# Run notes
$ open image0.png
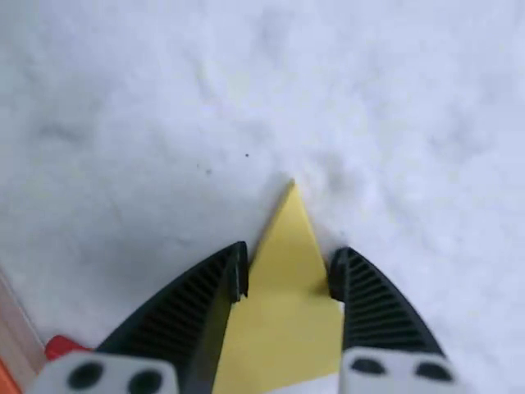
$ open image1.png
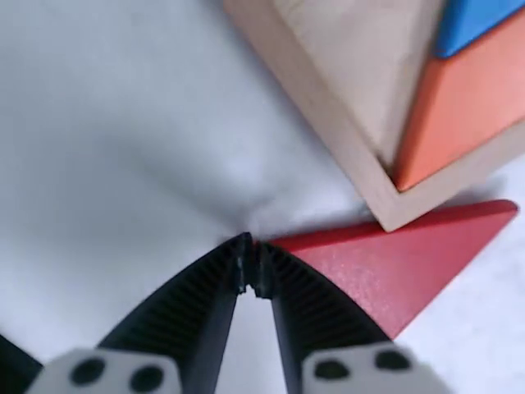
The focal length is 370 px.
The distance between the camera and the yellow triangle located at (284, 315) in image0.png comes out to 0.13 m.
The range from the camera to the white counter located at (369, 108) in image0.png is 0.10 m.
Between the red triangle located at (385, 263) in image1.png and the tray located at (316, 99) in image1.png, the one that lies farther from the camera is the red triangle.
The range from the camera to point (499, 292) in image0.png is 0.13 m.
